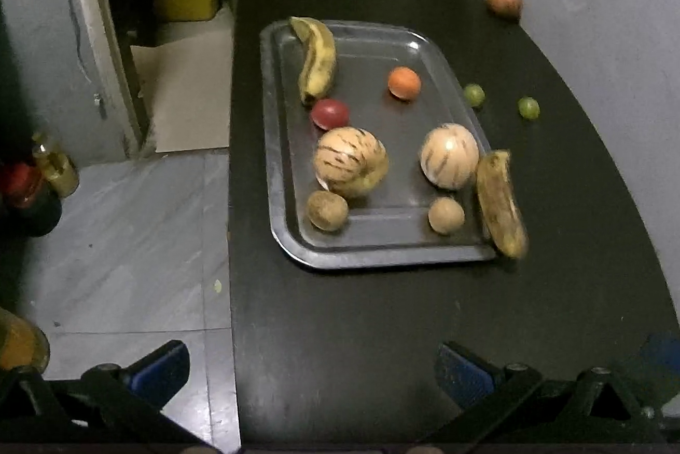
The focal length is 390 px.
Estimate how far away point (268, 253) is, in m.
0.272
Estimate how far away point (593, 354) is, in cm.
26.9
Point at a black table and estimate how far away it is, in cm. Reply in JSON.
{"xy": [359, 333], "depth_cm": 25.6}
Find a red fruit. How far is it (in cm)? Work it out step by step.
Location: (330, 112)
Opposite edges: (310, 114), (348, 114)
Apparent size = 348 − 310 = 38 px
Actual size ≈ 3.3 cm
Distance = focal length × actual size / apparent size = 390 × 3.3 / 38 = 33.9 cm
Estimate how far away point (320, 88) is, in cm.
32.3
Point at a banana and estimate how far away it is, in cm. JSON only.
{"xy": [318, 60], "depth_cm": 32.9}
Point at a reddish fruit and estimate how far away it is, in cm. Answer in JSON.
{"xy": [503, 0], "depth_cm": 48.7}
